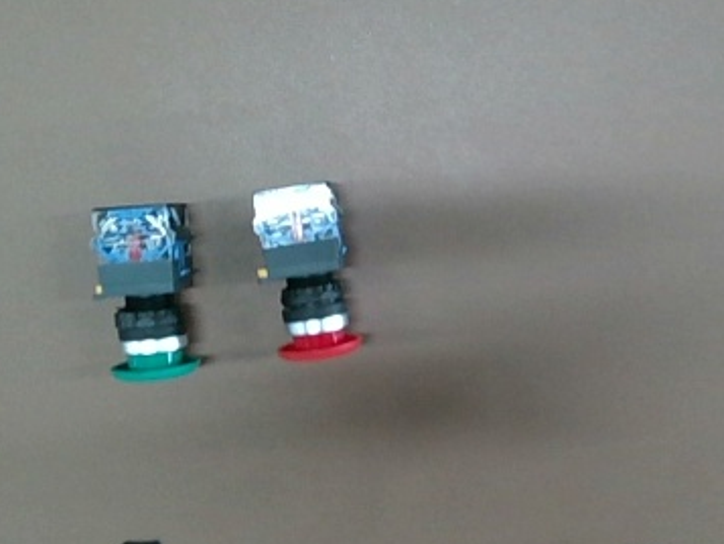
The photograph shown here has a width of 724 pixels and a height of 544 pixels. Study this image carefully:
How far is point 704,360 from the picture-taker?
14.63 inches

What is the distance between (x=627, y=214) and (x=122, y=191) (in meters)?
0.24

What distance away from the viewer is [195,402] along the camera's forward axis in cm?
39.0

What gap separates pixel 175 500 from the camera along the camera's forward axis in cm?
39.8

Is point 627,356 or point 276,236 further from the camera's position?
point 627,356

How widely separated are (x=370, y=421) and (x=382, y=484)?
1.31 inches

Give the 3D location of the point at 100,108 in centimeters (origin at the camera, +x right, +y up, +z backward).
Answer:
(-11.8, 7.4, -37.2)

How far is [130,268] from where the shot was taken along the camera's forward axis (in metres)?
0.35

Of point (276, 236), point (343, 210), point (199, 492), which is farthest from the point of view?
point (199, 492)

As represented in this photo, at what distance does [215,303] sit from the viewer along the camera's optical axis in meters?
0.38

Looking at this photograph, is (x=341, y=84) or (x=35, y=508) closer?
(x=341, y=84)

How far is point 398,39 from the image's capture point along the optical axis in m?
0.36

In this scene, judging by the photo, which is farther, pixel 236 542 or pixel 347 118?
pixel 236 542

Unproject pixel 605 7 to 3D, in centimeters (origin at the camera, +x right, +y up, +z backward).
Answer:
(11.2, 12.2, -35.1)

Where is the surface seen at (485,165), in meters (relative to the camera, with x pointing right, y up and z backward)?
(0.058, 0.050, -0.365)

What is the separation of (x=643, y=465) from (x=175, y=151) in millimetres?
274

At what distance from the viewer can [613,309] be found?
0.37 meters

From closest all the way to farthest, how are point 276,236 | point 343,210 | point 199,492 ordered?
point 276,236, point 343,210, point 199,492

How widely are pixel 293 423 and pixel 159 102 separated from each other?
6.41 inches

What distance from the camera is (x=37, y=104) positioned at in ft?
1.23

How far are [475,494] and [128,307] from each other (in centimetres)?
18.8

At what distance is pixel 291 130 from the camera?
36.9 centimetres

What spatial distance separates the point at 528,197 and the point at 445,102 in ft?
0.19
